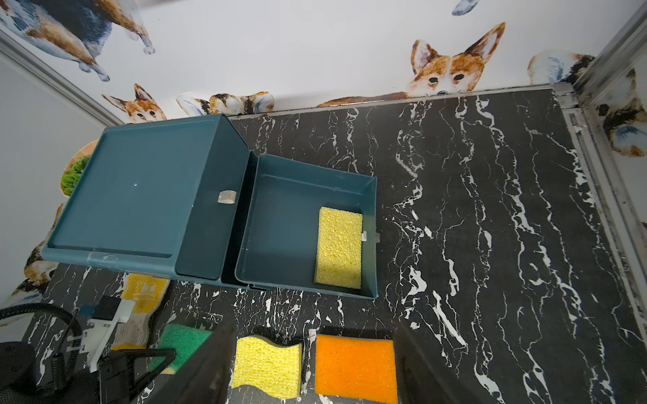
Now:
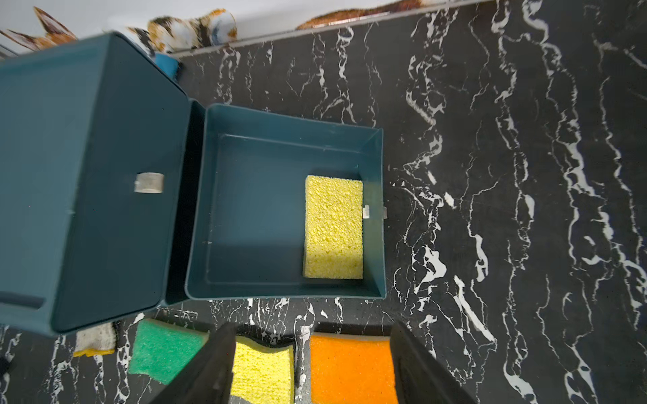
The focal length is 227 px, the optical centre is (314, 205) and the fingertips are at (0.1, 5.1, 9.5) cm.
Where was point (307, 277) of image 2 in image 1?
[317, 282]
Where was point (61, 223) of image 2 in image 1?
[186, 211]
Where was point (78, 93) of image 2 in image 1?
[198, 144]
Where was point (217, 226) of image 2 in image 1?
[253, 238]
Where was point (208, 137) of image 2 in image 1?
[257, 175]
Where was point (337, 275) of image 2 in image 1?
[340, 283]
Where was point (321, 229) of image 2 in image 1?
[329, 247]
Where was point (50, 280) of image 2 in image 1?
[176, 242]
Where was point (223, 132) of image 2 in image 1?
[264, 172]
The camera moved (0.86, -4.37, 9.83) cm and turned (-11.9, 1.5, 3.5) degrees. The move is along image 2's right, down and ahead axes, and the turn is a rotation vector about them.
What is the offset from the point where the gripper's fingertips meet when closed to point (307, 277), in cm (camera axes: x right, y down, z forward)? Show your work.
Same point in image 1: (317, 282)
Lens distortion: small
Without the rotation = (317, 282) rotated by (11.9, -1.5, -3.5) degrees = (314, 232)
Parallax in y = 232 - 277 = -45 px
Pixels from centre = 232 - 205 = 27 px
Depth = (focal length * move down - pixels from centre * move ahead) / parallax = (227 * (-4.37) - 27 * 9.83) / (-45) = (-991.99 - 265.41) / (-45) = -1257.4 / (-45) = 27.9 cm
Right of the camera ~ -0.8 cm
Down from the camera ~ 8.4 cm
From the fingertips = (right, down, depth) - fingertips = (-0.8, 8.4, 27.9) - (0.1, 5.1, 9.5) = (-0.9, 3.3, 18.4) cm
Between the fingers? no
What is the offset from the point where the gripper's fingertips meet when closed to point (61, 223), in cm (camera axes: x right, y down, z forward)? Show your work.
Same point in image 1: (186, 211)
Lens distortion: small
Without the rotation = (186, 211) rotated by (11.9, -1.5, -3.5) degrees = (175, 171)
Parallax in x = 175 - 61 = 114 px
Pixels from centre = 175 - 314 = -139 px
Depth = (focal length * move right - pixels from centre * move ahead) / parallax = (227 * 0.86 - (-139) * 9.83) / 114 = (195.22 - (-1366.37)) / 114 = 1561.59 / 114 = 13.7 cm
Right of the camera = (x - centre x) * depth / focal length = (61 - 314) * 13.7 / 227 = -15.3 cm
Down from the camera = (y - centre y) * depth / focal length = (223 - 205) * 13.7 / 227 = 1.1 cm
From the fingertips = (right, down, depth) - fingertips = (-15.3, 1.1, 13.7) - (0.1, 5.1, 9.5) = (-15.4, -4.0, 4.2) cm
Between the fingers? no
